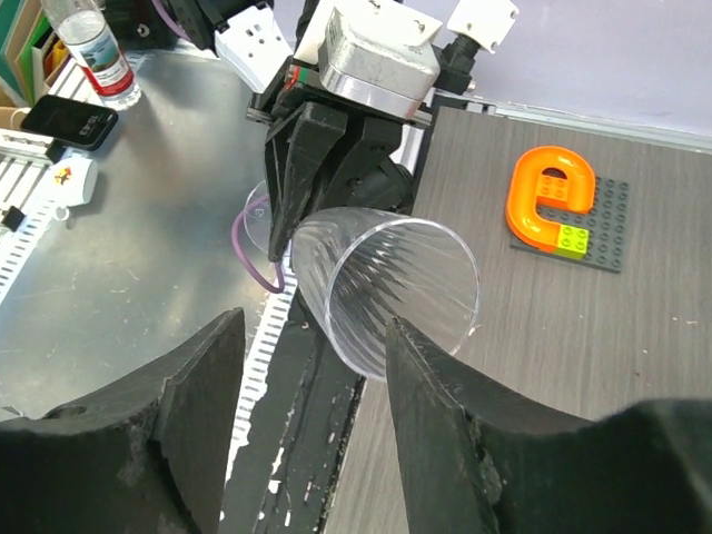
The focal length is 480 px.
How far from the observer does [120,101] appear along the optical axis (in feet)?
2.266

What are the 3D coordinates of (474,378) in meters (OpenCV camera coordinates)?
(0.023, 0.022, 0.095)

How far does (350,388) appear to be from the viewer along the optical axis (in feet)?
1.759

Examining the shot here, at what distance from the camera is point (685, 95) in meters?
0.672

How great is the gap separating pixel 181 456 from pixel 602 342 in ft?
1.861

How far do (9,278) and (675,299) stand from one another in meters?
0.823

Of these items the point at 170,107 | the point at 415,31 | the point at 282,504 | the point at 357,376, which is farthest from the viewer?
the point at 170,107

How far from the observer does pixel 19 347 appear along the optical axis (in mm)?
556

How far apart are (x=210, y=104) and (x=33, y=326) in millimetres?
396

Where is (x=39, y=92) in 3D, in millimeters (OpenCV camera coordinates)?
(-717, -395, 1031)

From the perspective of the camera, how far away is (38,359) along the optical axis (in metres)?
0.549

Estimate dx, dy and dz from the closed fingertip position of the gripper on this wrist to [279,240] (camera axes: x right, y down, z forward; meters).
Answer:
(-0.034, -0.034, 0.150)

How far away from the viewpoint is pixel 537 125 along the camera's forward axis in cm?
68.4

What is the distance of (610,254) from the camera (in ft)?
1.955

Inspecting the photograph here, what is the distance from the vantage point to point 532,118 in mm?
702

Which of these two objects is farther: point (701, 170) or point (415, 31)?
point (701, 170)

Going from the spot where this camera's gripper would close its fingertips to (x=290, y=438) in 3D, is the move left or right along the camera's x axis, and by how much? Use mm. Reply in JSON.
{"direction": "left", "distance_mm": 57}

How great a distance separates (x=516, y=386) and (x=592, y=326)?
115mm

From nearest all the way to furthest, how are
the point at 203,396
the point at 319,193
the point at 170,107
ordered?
the point at 203,396, the point at 319,193, the point at 170,107

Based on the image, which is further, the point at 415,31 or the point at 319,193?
the point at 319,193

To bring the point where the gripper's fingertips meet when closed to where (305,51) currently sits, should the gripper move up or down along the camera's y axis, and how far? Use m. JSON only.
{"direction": "up", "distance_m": 0.118}

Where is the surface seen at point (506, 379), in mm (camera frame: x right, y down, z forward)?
(164, 124, 540)

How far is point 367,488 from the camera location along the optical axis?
49.4cm

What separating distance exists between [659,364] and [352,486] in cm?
35.9

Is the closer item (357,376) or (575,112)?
(357,376)

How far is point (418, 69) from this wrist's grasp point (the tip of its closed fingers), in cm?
10.5

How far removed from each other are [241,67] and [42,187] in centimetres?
38.3
